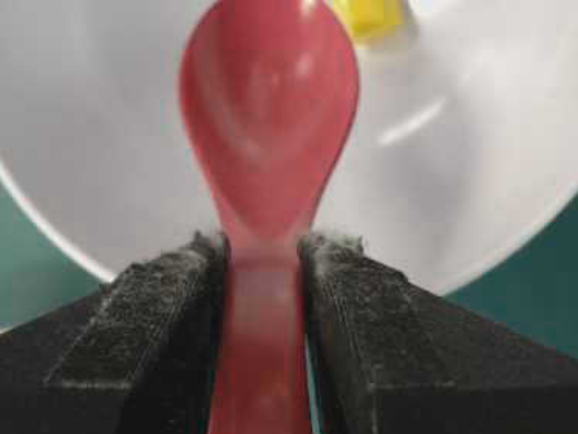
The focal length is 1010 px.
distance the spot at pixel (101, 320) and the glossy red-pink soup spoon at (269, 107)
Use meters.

Around 0.071m

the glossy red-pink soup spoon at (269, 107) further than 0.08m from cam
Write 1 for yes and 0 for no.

1

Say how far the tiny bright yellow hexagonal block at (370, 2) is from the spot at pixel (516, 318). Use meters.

Around 0.090m

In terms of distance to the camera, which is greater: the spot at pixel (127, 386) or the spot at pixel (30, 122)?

The spot at pixel (30, 122)

